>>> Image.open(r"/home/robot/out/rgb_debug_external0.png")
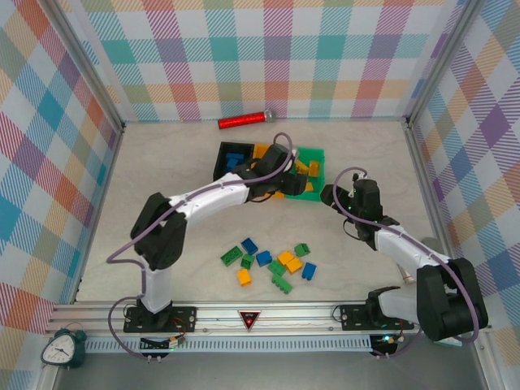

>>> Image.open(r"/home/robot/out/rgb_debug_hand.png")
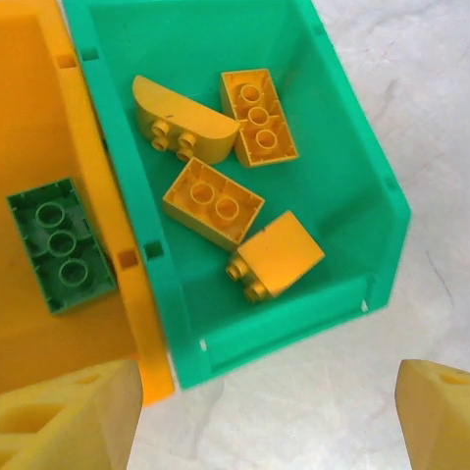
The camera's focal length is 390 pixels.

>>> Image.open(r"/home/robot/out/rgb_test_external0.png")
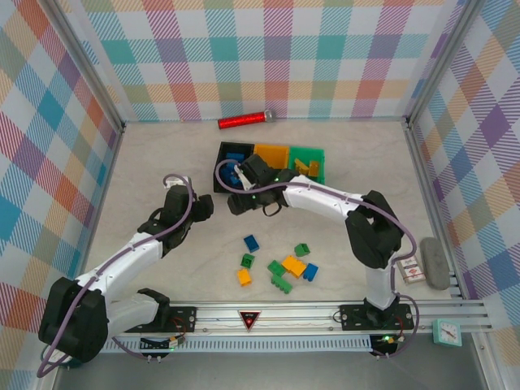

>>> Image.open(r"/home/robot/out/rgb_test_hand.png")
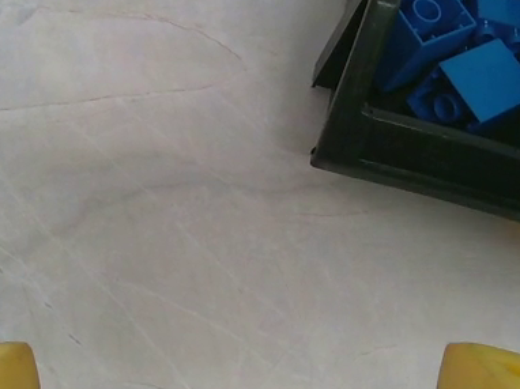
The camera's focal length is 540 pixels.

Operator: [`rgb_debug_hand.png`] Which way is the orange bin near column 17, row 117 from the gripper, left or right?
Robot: left
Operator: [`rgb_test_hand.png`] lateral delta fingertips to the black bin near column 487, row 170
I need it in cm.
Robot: right: 9.7 cm
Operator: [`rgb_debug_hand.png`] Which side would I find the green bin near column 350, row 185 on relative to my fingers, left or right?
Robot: right
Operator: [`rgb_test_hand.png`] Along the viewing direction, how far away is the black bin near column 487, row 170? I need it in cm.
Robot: about 20.4 cm
